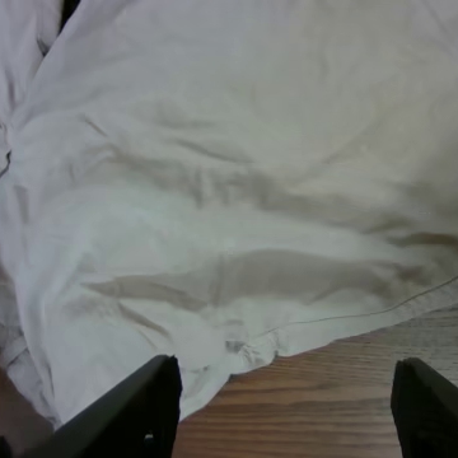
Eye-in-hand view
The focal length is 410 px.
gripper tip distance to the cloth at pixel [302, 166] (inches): 6.7
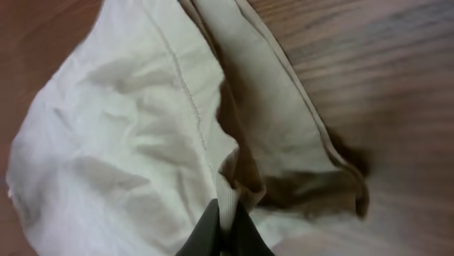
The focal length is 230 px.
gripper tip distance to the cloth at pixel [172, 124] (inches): 5.6
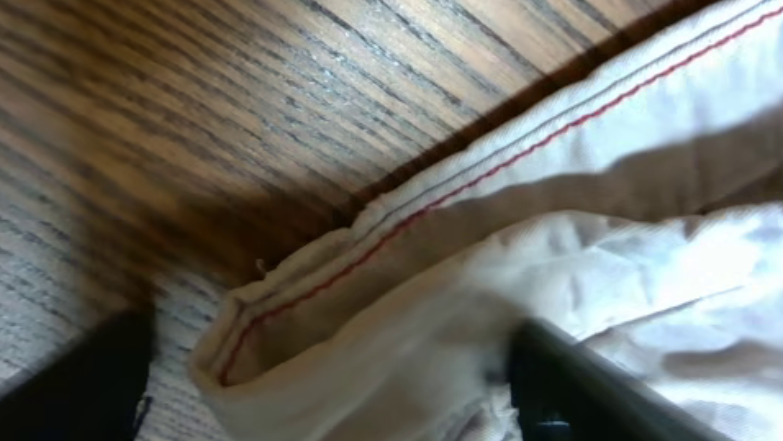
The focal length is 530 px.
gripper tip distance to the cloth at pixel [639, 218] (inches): 2.4
